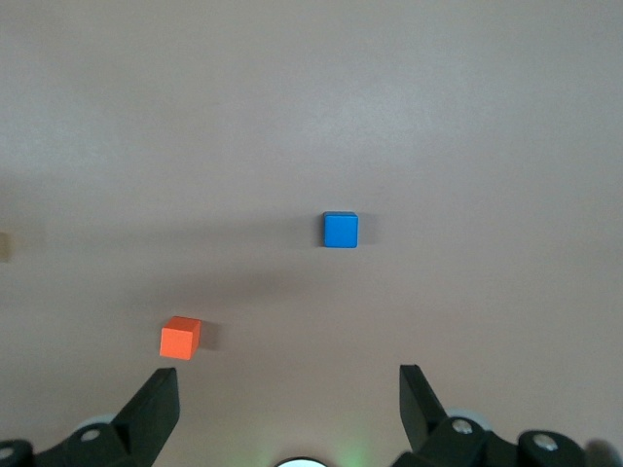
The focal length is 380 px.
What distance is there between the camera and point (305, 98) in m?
0.578

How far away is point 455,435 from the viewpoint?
0.101m

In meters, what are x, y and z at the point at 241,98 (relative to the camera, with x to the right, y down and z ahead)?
(-0.111, -0.210, 0.578)

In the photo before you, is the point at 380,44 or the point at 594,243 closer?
the point at 380,44

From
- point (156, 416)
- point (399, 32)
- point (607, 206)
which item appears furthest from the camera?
point (607, 206)

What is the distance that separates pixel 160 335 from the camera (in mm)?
650

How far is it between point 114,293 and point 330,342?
1.241ft

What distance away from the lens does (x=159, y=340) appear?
0.652 meters

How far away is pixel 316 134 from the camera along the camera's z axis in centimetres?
58.9

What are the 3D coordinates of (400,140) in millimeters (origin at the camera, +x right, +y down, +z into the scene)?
(136, -148, 590)

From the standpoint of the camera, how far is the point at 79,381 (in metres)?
0.667

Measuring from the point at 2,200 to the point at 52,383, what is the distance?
330 millimetres

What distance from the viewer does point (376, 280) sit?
63.2cm

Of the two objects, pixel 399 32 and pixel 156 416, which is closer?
pixel 156 416

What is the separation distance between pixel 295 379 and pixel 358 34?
1.890ft

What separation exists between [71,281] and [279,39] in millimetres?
522

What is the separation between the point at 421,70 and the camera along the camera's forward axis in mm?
570

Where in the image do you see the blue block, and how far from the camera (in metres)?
[340, 231], 0.567 metres
